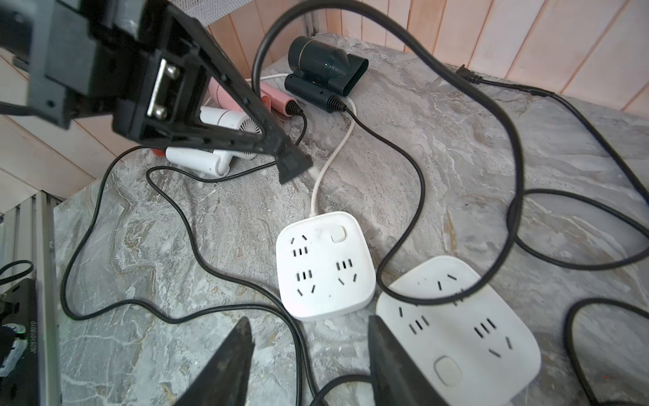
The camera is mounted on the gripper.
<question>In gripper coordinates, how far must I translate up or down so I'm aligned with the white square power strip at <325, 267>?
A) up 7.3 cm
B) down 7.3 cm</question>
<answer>B)</answer>
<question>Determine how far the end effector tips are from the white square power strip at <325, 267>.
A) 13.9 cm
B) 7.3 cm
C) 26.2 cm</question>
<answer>A)</answer>
